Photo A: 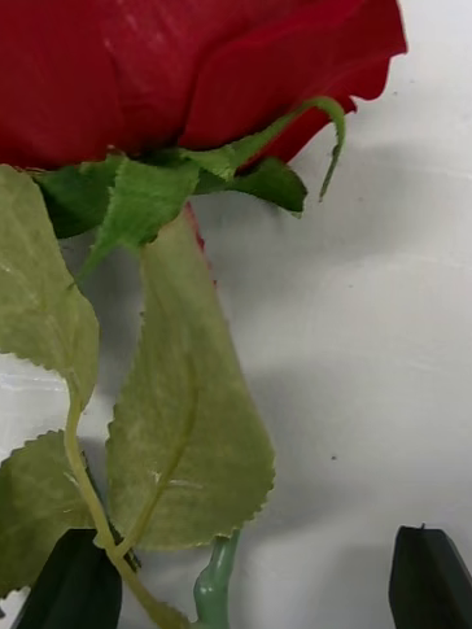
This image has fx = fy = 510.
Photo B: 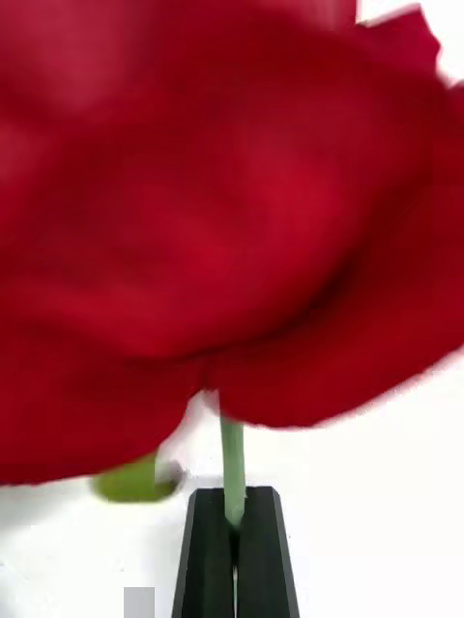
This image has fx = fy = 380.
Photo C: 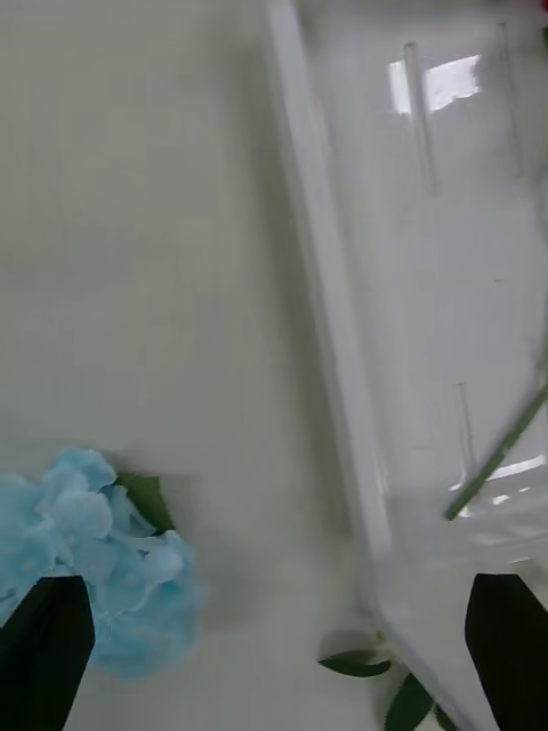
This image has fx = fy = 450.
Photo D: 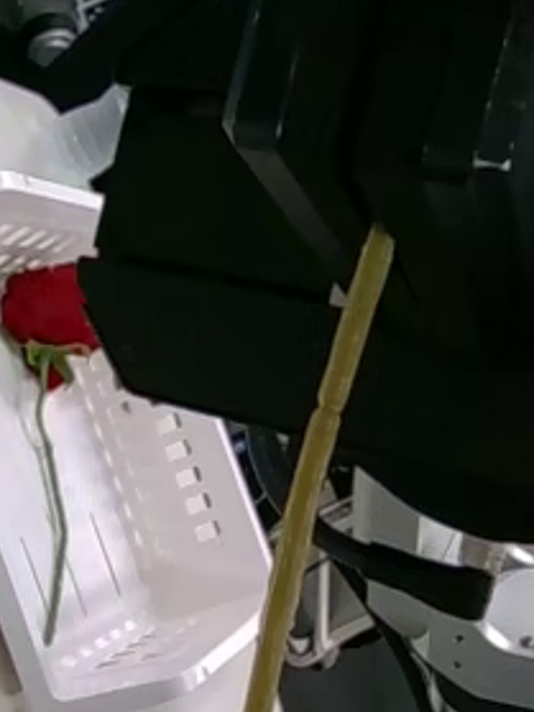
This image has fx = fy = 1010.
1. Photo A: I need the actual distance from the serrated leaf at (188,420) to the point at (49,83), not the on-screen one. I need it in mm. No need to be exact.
About 53 mm
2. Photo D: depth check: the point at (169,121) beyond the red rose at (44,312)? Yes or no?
No
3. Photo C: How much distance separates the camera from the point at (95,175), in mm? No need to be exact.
About 241 mm
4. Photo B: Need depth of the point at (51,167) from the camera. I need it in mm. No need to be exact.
About 94 mm
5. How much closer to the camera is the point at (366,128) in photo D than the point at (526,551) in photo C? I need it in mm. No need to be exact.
166 mm
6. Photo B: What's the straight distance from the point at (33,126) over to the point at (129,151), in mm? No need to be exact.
About 26 mm
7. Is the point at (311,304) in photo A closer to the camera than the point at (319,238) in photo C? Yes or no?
Yes
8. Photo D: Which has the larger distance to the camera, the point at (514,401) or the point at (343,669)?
The point at (343,669)
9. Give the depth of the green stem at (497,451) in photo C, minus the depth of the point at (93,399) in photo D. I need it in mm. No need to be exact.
-625 mm
